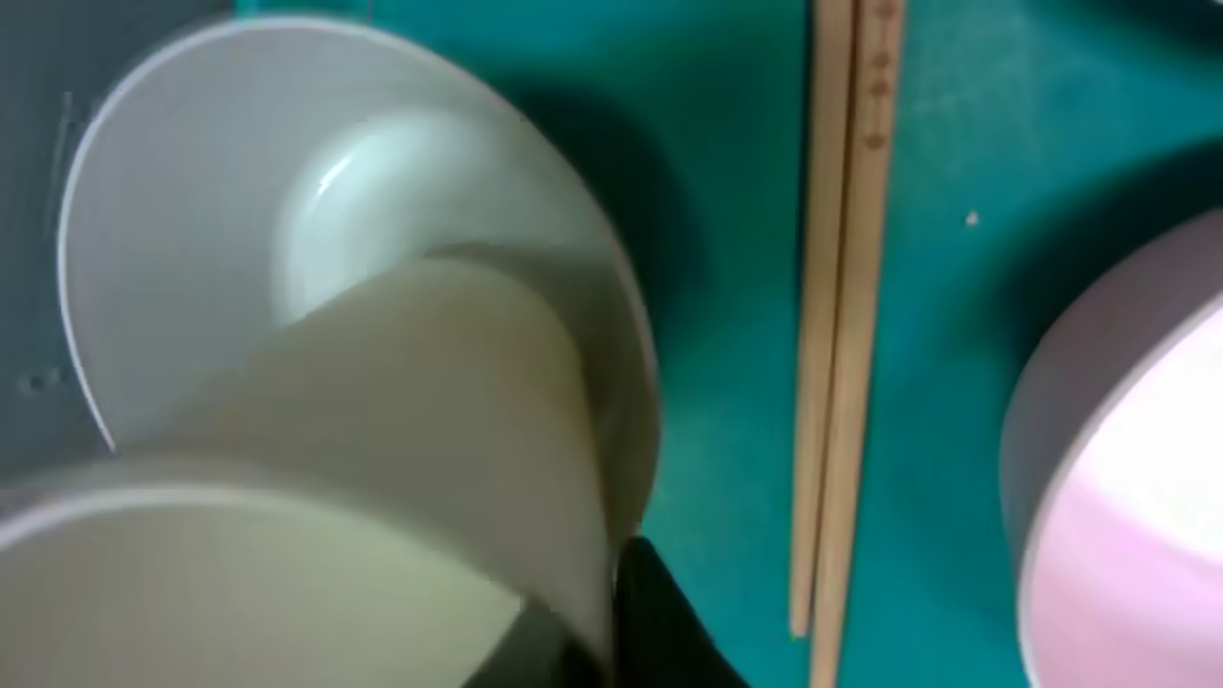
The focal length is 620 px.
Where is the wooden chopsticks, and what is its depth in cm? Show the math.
Position in the image: (839, 327)
Opposite edges: (800, 341), (872, 344)
Apparent size = √((872 - 800)² + (344 - 341)²) = 72 px
Real size ≈ 1.5 cm
Distance = focal length · real size / apparent size = 620 · 1.5 / 72 = 12.9 cm
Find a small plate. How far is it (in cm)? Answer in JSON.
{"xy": [1128, 476], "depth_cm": 12.1}
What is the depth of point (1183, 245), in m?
0.10
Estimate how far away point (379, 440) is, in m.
0.08
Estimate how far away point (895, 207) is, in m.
0.12
